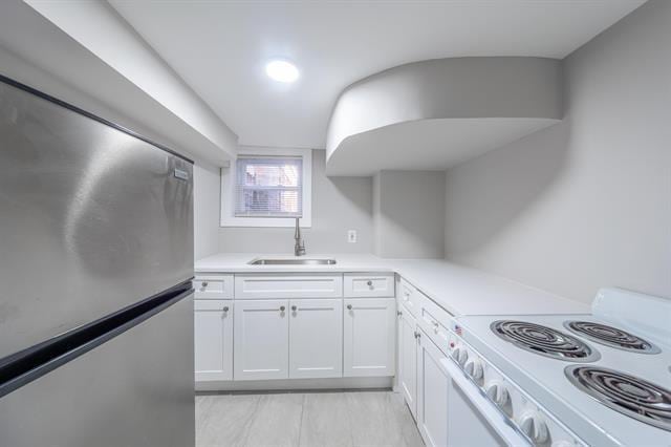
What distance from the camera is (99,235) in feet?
1.76

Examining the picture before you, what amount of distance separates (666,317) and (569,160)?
684 mm

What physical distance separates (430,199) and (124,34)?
7.27 ft

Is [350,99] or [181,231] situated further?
[350,99]

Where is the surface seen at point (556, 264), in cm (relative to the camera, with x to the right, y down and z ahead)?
(106, 20, 116)

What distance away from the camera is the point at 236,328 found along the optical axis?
1740 millimetres

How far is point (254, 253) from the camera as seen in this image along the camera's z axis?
245 centimetres

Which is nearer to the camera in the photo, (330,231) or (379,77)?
(379,77)

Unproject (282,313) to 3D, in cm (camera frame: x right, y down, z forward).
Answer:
(-39, 65, 176)

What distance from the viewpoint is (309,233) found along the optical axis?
249cm

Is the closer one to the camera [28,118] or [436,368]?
[28,118]

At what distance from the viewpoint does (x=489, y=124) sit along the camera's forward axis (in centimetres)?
121

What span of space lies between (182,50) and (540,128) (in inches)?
70.4

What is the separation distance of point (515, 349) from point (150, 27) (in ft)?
5.75

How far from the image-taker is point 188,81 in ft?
4.47

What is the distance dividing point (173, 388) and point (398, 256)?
184cm

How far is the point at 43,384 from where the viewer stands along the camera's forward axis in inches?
16.2

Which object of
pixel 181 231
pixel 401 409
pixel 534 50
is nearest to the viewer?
pixel 181 231

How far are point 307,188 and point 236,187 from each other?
28.7 inches

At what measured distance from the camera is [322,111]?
170cm

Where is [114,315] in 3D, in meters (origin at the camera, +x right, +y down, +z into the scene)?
(-0.53, 0.22, 0.59)

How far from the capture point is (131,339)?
615mm

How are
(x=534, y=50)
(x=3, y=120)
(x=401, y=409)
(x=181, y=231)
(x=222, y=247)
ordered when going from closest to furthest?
1. (x=3, y=120)
2. (x=181, y=231)
3. (x=534, y=50)
4. (x=401, y=409)
5. (x=222, y=247)
